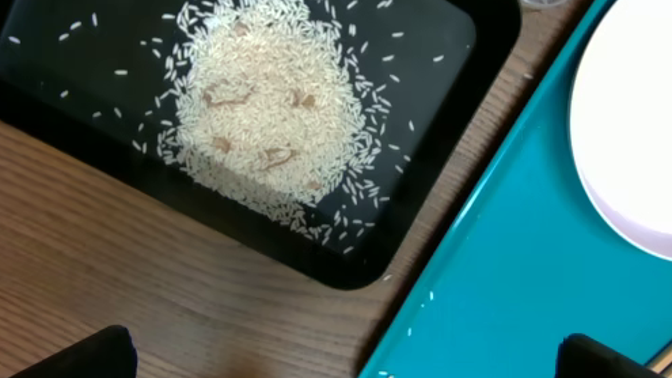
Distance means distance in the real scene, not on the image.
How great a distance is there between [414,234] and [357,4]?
14.4 centimetres

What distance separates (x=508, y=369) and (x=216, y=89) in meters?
0.263

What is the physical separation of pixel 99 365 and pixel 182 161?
0.665 feet

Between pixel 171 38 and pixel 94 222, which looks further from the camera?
pixel 94 222

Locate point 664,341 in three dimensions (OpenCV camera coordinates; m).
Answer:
(0.226, 0.105, 0.292)

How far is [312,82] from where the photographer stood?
0.854 ft

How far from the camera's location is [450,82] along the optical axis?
0.267m

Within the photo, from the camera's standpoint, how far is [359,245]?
0.282 metres

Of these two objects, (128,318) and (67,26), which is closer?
(67,26)

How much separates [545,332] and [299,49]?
243 millimetres

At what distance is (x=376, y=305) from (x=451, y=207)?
81mm

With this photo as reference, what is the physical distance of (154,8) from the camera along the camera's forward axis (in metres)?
0.260

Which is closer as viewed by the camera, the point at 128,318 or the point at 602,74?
the point at 602,74

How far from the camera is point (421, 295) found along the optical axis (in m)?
0.282

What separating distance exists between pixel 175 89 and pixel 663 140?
0.985ft

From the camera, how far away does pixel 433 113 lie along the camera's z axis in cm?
27.0

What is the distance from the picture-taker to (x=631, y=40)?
0.837 feet

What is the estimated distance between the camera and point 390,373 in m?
0.295

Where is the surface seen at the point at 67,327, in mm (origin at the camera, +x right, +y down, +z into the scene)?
(-178, 91, 293)

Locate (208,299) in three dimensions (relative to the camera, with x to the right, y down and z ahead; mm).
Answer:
(-83, 73, 290)

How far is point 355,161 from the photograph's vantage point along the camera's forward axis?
0.897ft
